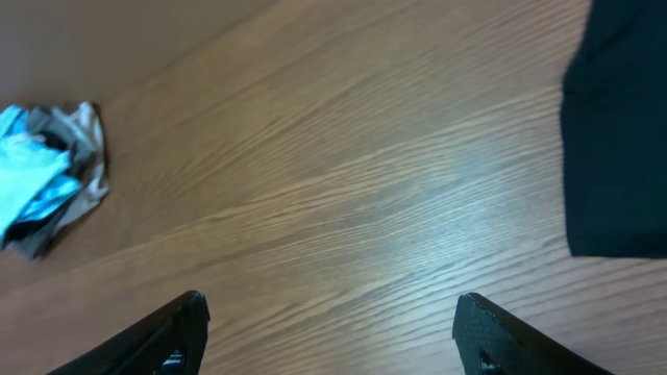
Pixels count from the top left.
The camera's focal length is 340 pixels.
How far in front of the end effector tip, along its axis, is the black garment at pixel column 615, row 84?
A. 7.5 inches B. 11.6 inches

B.

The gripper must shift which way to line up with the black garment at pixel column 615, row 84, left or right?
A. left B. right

B.

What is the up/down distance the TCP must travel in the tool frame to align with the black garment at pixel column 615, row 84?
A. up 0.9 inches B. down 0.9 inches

A.

